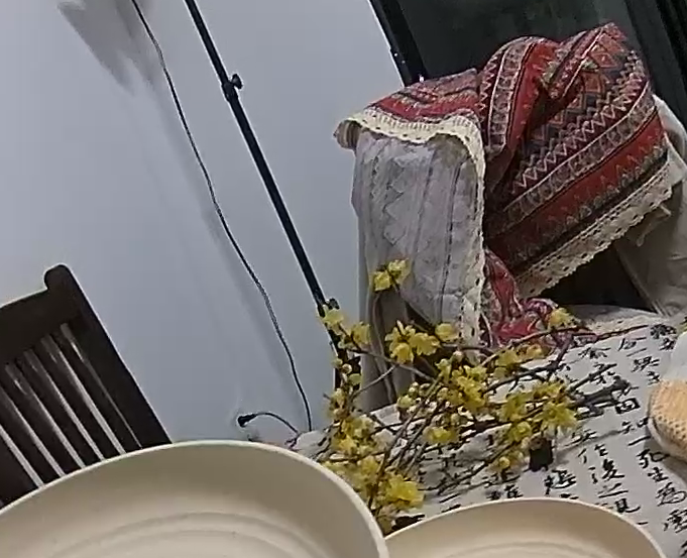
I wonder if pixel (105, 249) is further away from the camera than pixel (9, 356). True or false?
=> True
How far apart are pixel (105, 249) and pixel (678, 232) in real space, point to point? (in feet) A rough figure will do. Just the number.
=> 3
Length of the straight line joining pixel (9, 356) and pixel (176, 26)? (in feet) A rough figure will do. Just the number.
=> 3
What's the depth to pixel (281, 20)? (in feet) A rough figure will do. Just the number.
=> 6
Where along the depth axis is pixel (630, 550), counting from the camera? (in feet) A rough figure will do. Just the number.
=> 1
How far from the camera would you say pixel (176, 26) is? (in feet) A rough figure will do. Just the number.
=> 6
